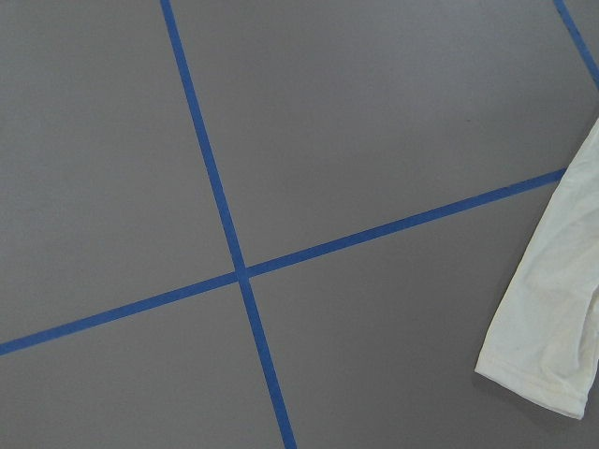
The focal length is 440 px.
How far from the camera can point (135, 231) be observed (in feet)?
1.360

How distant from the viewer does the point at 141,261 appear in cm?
40.8

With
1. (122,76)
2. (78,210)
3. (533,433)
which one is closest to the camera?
(533,433)

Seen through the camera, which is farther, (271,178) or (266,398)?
(271,178)

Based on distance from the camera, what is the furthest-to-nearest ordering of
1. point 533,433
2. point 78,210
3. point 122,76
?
point 122,76
point 78,210
point 533,433

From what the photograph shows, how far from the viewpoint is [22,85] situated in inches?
17.74

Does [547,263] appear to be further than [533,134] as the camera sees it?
No

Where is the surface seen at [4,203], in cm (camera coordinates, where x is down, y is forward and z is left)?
(-2.3, 42.3, 28.9)

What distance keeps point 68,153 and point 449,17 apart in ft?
1.363

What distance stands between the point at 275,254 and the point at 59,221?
0.693 feet

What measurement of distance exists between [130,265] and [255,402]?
0.170 metres

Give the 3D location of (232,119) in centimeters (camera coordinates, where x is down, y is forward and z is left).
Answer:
(-10.8, 43.7, 6.8)

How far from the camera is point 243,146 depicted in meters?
0.431

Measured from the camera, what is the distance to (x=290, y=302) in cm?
39.7

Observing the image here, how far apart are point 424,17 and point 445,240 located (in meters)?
0.239

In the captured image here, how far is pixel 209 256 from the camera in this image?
40.8cm

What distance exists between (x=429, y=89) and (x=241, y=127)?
19.3cm

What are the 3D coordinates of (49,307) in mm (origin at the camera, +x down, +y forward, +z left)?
(74, 401, 231)

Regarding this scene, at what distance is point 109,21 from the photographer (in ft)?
1.525

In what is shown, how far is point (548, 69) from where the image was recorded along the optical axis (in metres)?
0.442

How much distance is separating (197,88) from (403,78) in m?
0.211

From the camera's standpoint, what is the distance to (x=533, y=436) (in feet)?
1.212

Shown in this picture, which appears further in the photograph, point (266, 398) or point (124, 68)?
point (124, 68)
